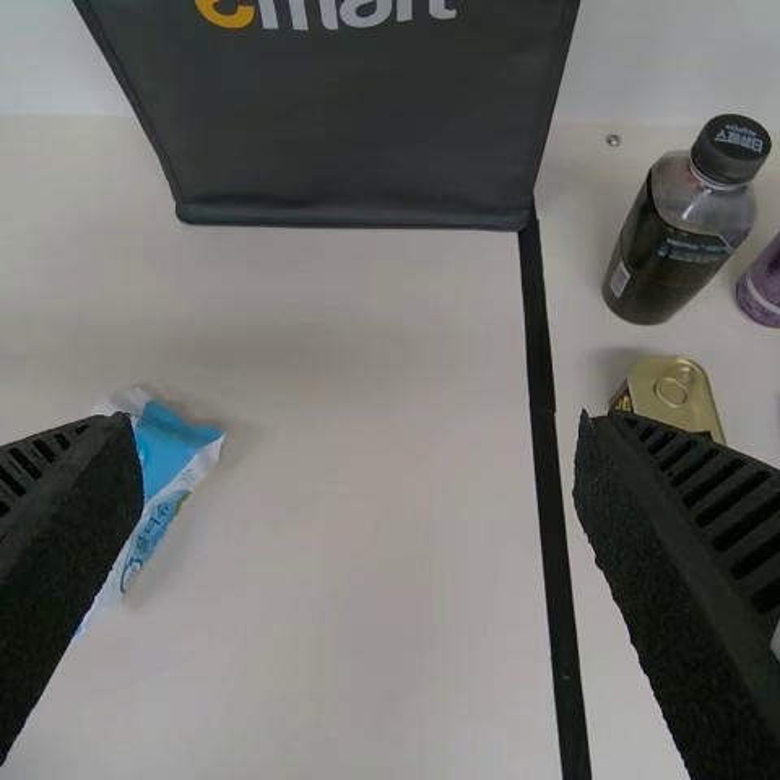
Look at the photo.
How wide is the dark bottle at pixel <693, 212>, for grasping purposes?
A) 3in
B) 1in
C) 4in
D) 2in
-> A
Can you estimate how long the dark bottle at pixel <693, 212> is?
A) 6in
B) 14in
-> A
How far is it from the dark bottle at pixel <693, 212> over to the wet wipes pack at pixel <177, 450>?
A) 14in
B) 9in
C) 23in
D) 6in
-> A
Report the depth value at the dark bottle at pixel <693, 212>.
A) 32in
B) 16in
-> B
